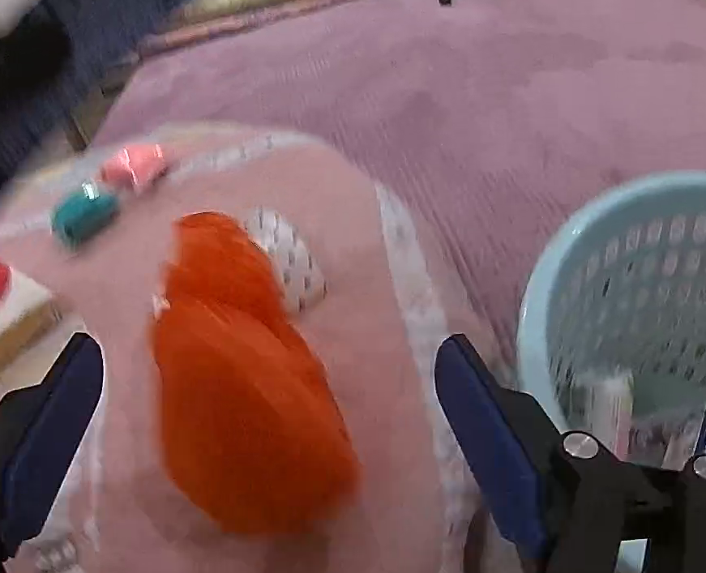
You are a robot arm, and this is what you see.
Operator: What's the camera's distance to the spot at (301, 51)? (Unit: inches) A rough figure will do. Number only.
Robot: 43
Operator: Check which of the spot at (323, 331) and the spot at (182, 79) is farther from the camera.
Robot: spot at (182, 79)
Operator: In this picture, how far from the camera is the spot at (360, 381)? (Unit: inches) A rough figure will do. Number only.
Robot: 9
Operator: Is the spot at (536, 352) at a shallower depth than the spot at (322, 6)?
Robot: Yes
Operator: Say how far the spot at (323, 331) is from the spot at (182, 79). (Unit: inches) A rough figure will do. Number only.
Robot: 45
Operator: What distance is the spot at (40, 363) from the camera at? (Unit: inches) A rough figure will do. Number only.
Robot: 10
